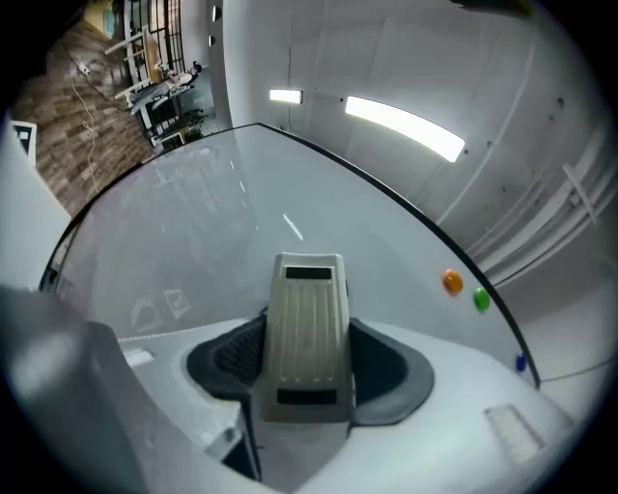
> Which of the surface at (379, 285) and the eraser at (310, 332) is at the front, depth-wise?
eraser at (310, 332)
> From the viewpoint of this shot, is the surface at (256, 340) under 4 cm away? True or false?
False
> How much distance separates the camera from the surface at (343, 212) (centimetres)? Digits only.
19.5
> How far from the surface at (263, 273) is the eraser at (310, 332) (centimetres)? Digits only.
7.8
